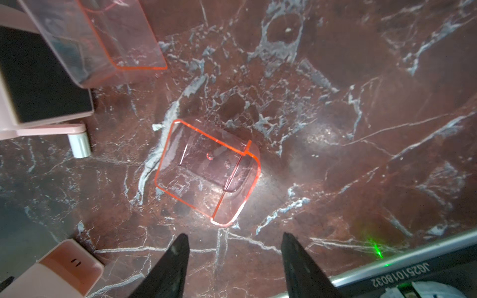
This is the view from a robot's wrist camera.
Seen from the camera, the tray at <208, 171> lies at a depth of 14.2 cm.
Lining my fingers up with the red marble at <361, 116> takes a sideways move of 8.6 cm right.
Centering the claw on the tray at <208, 171> means moving it 2.3 cm left and 0.7 cm up.
